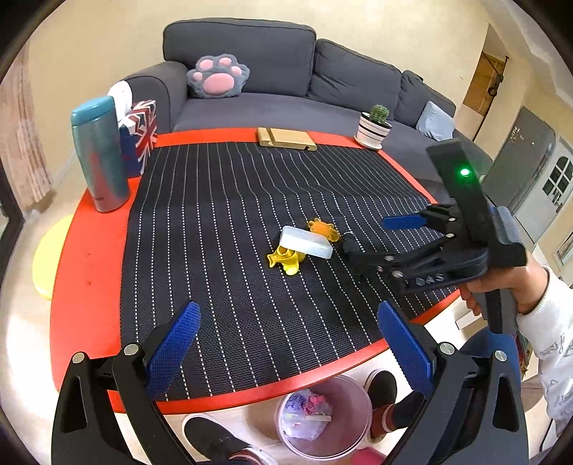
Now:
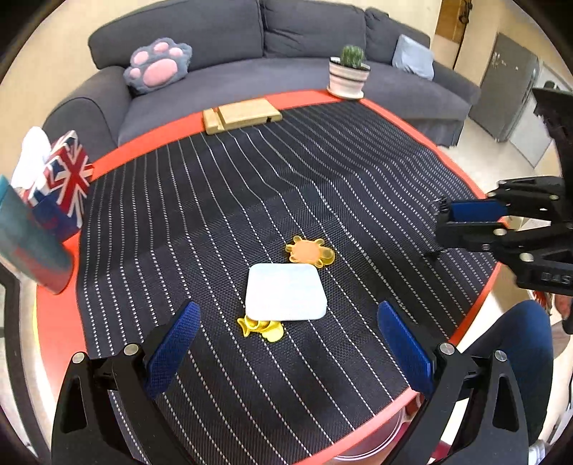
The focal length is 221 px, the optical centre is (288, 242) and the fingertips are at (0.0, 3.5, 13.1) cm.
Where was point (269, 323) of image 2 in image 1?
[293, 254]
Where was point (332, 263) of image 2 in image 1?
[337, 241]
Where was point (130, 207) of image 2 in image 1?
[193, 174]
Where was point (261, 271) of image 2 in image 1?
[292, 228]
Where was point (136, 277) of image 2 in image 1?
[193, 215]
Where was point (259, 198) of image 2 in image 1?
[294, 192]
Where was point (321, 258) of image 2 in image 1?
[331, 234]
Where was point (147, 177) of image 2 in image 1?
[209, 158]
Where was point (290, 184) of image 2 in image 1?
[317, 190]
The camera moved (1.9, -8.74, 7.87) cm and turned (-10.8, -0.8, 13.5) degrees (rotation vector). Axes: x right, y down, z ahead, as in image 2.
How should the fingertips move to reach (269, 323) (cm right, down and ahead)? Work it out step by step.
Same point in image 1: (293, 254)
Lens distortion: small
With the camera's turn undone = (293, 254) rotated by (10.8, 0.8, -13.5) degrees = (294, 211)
Parallax in y = 211 - 323 = -112 px
Pixels from centre = 211 - 242 = -31 px
Depth = (focal length × move down - pixels from centre × move ahead) / parallax = (221 × (-8.74) - (-31) × 7.87) / (-112) = (-1931.54 - (-243.97)) / (-112) = -1687.57 / (-112) = 15.1 cm
Right of the camera ≈ -1.4 cm
Down from the camera ≈ 5.9 cm
From the fingertips = (right, down, depth) - fingertips = (-1.4, 5.9, 15.1) - (0.0, 3.5, 13.1) = (-1.4, 2.4, 2.0) cm
If I closed now, would that point be between the fingertips? no
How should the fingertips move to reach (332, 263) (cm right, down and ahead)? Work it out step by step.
Same point in image 1: (337, 241)
Lens distortion: small
With the camera's turn undone = (337, 241) rotated by (10.8, 0.8, -13.5) degrees = (335, 187)
Parallax in y = 187 - 263 = -76 px
Pixels from centre = 187 - 242 = -55 px
Depth = (focal length × move down - pixels from centre × move ahead) / parallax = (221 × (-8.74) - (-55) × 7.87) / (-76) = (-1931.54 - (-432.85)) / (-76) = -1498.69 / (-76) = 19.7 cm
Right of the camera = (x - centre x) × depth / focal length = (332 - 288) × 19.7 / 221 = 3.9 cm
Down from the camera = (y - centre y) × depth / focal length = (263 - 242) × 19.7 / 221 = 1.9 cm
From the fingertips = (right, down, depth) - fingertips = (3.9, 1.9, 19.7) - (0.0, 3.5, 13.1) = (3.9, -1.6, 6.6) cm
If I closed now, would that point be between the fingertips? no
